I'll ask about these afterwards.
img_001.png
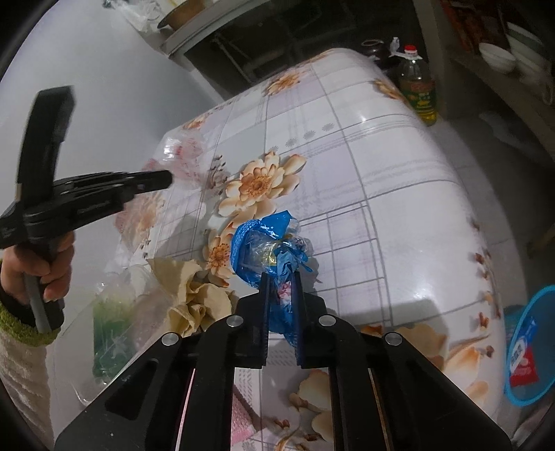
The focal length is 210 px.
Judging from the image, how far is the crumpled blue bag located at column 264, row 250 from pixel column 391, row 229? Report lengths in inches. 3.6
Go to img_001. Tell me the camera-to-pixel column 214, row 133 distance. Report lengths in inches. 15.0
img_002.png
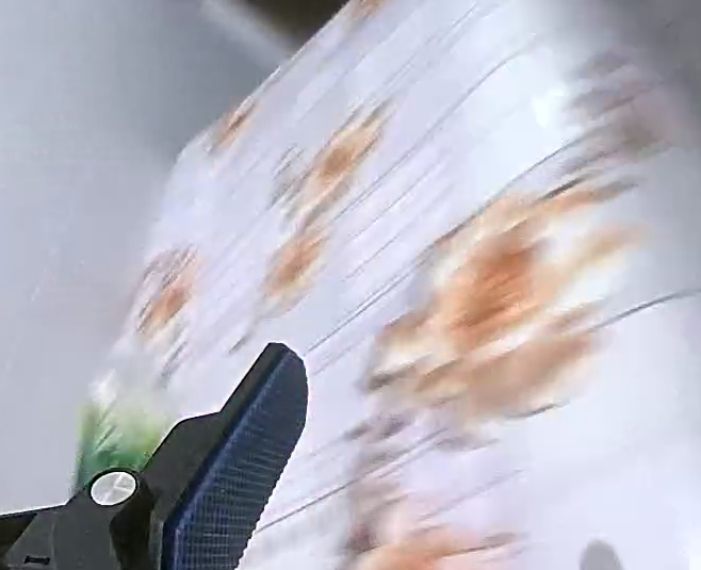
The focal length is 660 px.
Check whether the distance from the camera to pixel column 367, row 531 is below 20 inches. Yep.
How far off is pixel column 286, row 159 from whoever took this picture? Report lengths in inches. 24.4
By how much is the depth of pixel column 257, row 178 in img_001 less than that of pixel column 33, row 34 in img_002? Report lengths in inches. 25.1
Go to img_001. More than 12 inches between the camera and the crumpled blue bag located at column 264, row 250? Nope.
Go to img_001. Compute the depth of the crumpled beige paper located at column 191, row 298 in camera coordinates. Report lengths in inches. 6.2
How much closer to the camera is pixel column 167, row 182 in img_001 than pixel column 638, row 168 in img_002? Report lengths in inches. 3.1
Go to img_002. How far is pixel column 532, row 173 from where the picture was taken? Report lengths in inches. 11.6
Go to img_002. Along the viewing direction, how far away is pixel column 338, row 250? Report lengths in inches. 17.0
